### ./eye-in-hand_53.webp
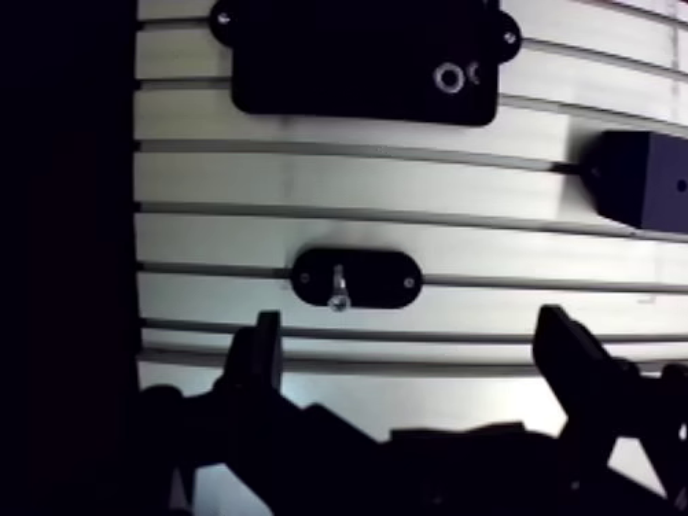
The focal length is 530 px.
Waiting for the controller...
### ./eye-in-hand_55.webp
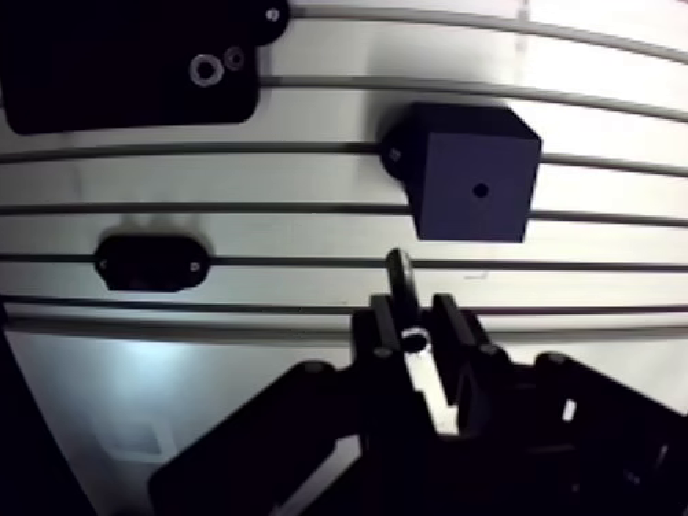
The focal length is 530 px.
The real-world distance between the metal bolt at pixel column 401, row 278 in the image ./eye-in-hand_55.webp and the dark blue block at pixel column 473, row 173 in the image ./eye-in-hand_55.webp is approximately 0.157 m.
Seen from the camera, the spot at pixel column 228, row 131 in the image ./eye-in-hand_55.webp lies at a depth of 0.373 m.
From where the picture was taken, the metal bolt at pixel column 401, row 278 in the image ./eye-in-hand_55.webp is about 0.187 m away.
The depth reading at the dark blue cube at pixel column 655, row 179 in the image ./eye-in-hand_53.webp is 0.341 m.
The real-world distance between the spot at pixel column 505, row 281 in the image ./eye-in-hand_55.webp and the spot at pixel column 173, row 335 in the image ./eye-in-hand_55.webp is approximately 0.303 m.
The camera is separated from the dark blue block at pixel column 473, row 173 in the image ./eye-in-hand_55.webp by 0.319 m.
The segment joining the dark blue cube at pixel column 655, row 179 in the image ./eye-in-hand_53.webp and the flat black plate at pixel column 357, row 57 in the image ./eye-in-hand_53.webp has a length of 0.243 m.
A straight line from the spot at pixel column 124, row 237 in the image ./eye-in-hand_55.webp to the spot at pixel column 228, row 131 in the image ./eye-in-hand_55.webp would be 0.133 m long.
